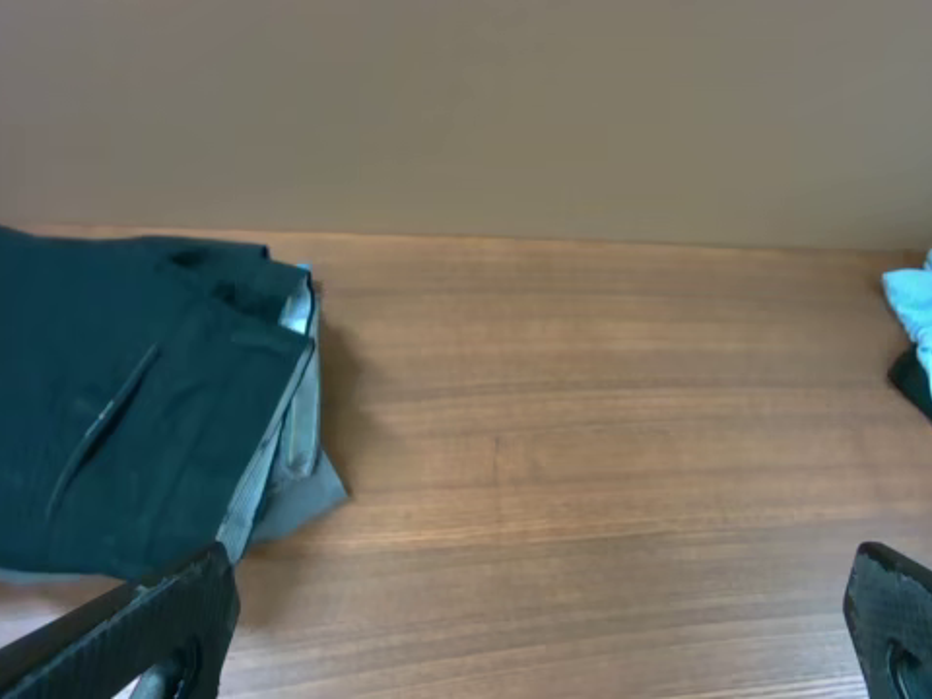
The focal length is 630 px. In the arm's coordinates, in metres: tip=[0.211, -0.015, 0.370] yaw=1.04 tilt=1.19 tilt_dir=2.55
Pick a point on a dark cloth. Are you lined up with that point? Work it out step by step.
Dark cloth: pixel (115, 360)
Going straight down, the gripper lands: below the picture
Offset right in the picture: about -0.249 m
Offset up in the picture: about 0.231 m
Picture right, in the arm's axes = (cos(yaw), sin(yaw)) = (cos(1.04), sin(1.04)) = (0.506, 0.862)
Picture up, in the arm's axes = (-sin(yaw), cos(yaw)) = (-0.862, 0.506)
Move = offset right * picture right + offset up * picture up = -0.249 * (0.506, 0.862) + 0.231 * (-0.862, 0.506) = (-0.325, -0.098) m
Goal = tip + move = (0.211, -0.015) + (-0.325, -0.098) = (-0.114, -0.113) m
Distance to move = sqrt((-0.325)^2 + (-0.098)^2) = 0.339 m
Lined up (within 0.02 m)? 0.339 >= 0.02, so no
